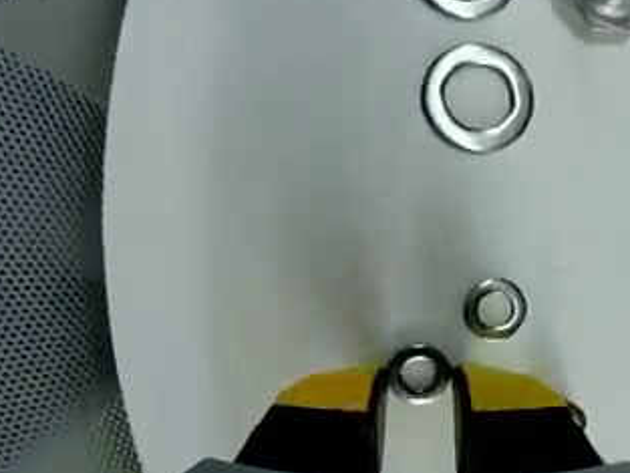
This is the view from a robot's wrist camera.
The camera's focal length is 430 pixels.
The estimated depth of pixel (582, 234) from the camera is 114 mm.
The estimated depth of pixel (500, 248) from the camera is 120 mm.
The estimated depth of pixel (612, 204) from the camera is 111 mm.
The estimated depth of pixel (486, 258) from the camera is 121 mm.
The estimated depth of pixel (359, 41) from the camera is 129 mm.
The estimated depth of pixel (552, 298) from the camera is 116 mm.
